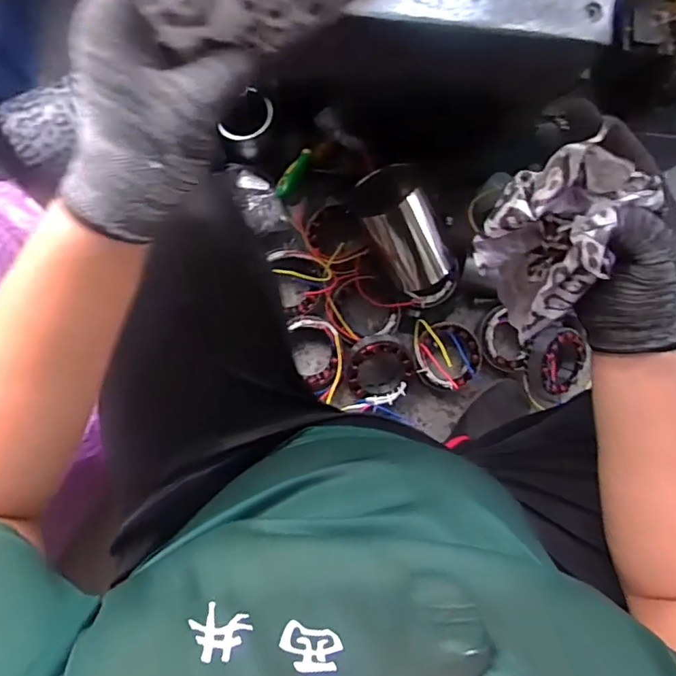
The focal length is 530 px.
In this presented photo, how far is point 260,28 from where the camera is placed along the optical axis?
289 mm

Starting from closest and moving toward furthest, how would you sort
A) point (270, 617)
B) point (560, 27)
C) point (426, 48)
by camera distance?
1. point (270, 617)
2. point (560, 27)
3. point (426, 48)

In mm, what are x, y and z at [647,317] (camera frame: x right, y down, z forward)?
(222, -15, 382)

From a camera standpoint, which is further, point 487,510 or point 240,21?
point 487,510

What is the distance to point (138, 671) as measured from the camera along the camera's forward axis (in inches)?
8.64

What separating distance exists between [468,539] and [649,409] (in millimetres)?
175

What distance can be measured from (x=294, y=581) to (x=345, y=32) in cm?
81.5

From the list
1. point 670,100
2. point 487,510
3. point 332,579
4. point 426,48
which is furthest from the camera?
point 426,48

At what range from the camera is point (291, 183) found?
881mm

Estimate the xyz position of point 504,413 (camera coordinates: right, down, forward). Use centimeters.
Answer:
(28.4, 12.8, 90.8)

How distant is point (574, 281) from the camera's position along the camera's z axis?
0.399 metres

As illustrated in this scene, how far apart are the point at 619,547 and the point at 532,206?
30.5 centimetres

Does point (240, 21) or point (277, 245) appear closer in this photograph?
point (240, 21)

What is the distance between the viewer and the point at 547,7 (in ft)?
1.746

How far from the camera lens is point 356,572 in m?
0.316

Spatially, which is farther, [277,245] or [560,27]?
[277,245]

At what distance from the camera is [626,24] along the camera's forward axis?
0.631 m

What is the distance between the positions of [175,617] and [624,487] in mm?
367

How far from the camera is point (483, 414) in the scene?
0.899 m

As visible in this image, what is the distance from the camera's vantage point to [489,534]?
0.383 metres

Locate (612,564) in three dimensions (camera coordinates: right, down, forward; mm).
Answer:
(244, 202, 471)

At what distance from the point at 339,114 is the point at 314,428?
60.8 cm

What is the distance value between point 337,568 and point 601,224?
28.2cm
